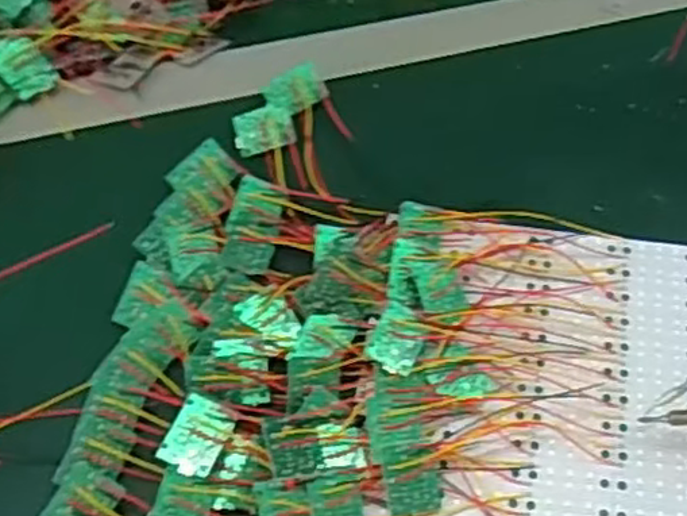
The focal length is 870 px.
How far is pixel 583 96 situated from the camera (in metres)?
0.560

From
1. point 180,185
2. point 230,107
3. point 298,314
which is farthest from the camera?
point 230,107

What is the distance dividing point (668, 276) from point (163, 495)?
0.979 feet

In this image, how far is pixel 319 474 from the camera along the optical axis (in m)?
0.413

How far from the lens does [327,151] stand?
541mm

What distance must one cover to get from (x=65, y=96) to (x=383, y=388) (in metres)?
0.287

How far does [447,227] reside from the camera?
50.5 centimetres

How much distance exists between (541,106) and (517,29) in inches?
2.67

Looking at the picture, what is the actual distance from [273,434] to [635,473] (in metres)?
0.183

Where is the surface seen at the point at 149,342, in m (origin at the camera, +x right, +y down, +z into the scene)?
(-0.100, 0.044, 0.465)

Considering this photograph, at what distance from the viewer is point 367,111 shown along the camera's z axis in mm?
557

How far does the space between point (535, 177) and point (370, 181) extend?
100 mm

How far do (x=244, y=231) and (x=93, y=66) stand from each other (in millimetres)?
169

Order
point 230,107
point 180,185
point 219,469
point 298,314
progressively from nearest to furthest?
point 219,469 → point 298,314 → point 180,185 → point 230,107

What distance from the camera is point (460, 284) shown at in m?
0.481

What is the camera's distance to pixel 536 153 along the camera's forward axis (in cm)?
53.3

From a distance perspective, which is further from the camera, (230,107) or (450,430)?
(230,107)

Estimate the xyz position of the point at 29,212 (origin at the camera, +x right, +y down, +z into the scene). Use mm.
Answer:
(-182, -25, 539)

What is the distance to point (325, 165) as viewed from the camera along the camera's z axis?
1.758ft

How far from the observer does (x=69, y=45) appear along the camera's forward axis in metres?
0.595

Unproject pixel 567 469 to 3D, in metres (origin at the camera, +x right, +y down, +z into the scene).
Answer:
(0.114, 0.108, 0.428)

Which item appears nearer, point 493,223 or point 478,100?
point 493,223

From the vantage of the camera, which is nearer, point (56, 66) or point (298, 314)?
point (298, 314)
